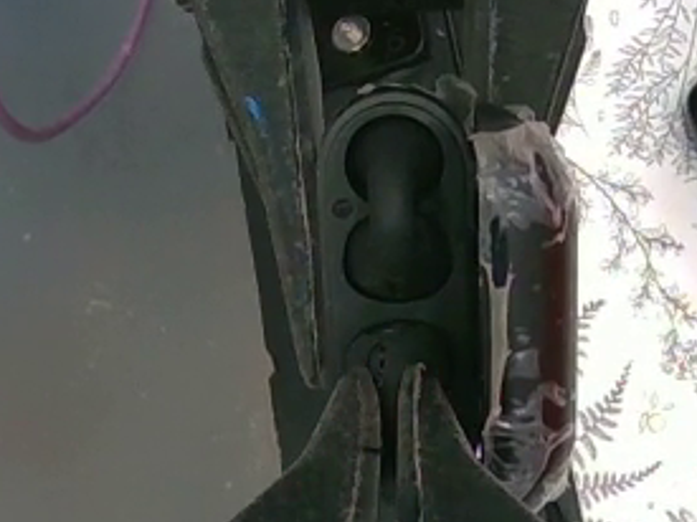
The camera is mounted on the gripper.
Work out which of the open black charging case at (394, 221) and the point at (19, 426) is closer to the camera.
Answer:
The open black charging case at (394, 221)
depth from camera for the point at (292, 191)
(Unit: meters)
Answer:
About 0.158 m
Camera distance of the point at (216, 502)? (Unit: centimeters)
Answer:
About 47.5 cm
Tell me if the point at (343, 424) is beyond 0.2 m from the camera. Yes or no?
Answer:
No
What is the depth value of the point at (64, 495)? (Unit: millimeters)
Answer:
About 509 mm
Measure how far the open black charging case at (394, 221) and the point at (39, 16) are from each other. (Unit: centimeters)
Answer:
About 49.1 cm
